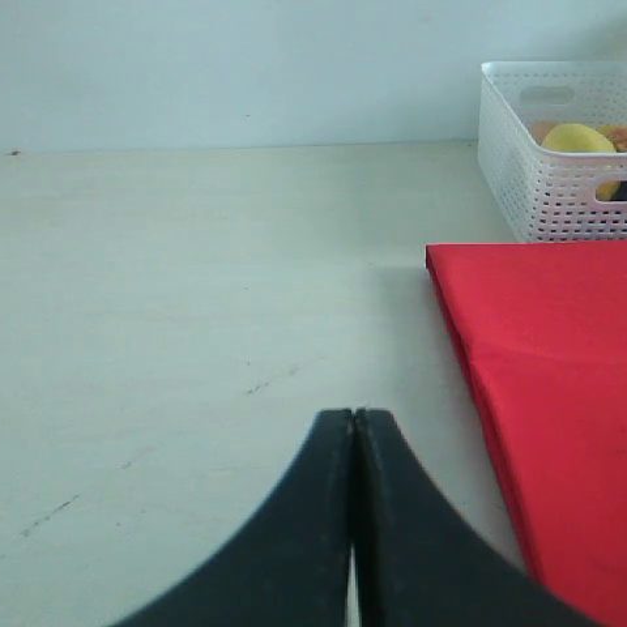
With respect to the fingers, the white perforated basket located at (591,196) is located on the right.
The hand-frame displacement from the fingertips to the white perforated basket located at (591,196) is 16.9 cm right, 3.2 cm down and 35.6 cm forward.
